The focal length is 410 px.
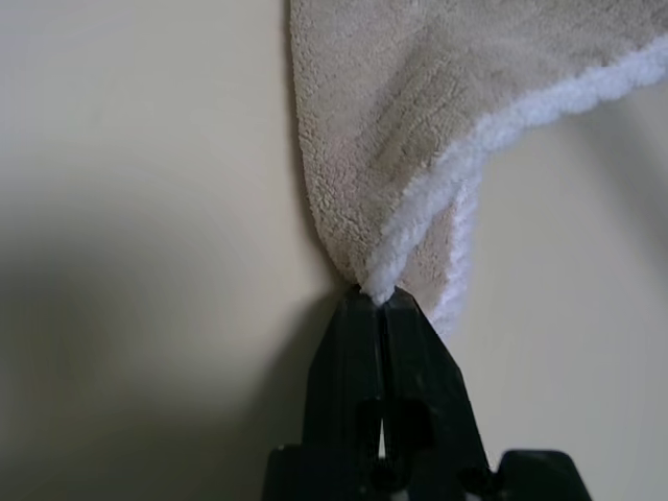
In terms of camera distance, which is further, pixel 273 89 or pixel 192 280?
pixel 273 89

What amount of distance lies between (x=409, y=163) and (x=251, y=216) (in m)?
0.051

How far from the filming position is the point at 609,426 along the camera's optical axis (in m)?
0.167

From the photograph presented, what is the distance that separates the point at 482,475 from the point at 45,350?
90 mm

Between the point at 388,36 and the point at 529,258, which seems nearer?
the point at 388,36

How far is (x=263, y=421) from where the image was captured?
0.103m

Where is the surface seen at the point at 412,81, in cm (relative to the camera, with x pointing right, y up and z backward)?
(2.2, 5.0, -11.5)

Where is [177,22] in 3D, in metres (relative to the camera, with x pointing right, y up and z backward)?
(-0.057, 0.086, -0.147)

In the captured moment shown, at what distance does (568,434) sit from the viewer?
0.152 meters

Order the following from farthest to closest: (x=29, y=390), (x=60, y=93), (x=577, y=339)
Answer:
(x=577, y=339)
(x=60, y=93)
(x=29, y=390)

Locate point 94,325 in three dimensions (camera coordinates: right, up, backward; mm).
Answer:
(-55, -16, -94)

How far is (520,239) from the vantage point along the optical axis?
189 mm

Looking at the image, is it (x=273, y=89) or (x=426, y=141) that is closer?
(x=426, y=141)

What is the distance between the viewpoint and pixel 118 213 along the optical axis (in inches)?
4.26

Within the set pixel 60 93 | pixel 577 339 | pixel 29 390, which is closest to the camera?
pixel 29 390

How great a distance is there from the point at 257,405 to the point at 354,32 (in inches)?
4.50

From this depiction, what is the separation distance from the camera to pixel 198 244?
0.114 meters

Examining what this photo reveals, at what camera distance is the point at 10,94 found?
0.356 feet

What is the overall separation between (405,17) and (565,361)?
0.144m

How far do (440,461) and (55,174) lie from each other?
0.112 metres

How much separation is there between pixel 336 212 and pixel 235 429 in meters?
0.061

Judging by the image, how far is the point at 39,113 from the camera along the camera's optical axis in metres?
0.110

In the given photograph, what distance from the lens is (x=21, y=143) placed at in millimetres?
105
